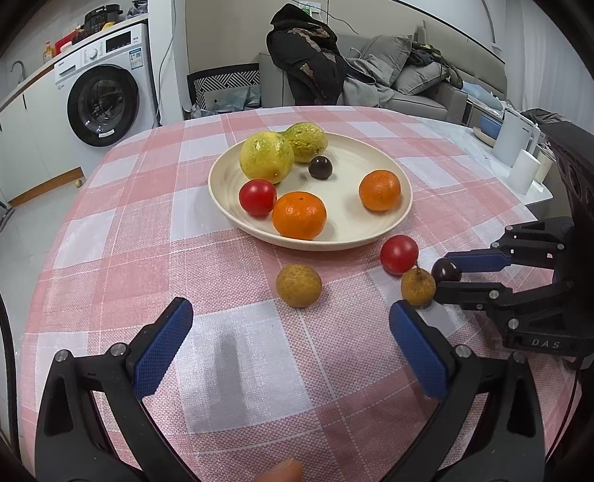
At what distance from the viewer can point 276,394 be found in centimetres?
11.0

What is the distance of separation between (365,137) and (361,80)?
38.37 inches

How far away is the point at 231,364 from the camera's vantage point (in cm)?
12.0

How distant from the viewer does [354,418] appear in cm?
10.0

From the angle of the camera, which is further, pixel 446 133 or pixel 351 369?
pixel 446 133

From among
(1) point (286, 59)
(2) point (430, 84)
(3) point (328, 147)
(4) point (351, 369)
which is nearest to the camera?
(4) point (351, 369)

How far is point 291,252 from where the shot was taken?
181 millimetres

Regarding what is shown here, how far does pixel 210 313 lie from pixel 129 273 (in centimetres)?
8.3

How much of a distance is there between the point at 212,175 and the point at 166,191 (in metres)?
0.07

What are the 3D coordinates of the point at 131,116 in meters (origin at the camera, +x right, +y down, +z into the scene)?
(-0.843, -0.629, 0.852)

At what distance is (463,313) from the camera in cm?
14.4

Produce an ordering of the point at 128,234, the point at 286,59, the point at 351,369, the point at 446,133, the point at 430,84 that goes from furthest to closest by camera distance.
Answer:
the point at 430,84, the point at 286,59, the point at 446,133, the point at 128,234, the point at 351,369

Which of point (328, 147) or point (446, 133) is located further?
point (446, 133)

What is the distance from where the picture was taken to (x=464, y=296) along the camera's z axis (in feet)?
0.42

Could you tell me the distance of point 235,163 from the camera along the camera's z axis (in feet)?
0.79

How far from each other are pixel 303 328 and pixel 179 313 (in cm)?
7.5

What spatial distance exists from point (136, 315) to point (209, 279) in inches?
2.47

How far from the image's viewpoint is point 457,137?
70.5cm

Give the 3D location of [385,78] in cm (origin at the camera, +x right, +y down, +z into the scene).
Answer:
(52.2, -92.4, 104.4)

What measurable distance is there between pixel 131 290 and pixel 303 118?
1.290 feet

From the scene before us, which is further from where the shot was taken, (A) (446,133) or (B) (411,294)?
(A) (446,133)

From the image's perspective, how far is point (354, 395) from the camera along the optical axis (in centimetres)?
11.0

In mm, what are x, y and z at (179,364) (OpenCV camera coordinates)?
(-70, 76, 115)
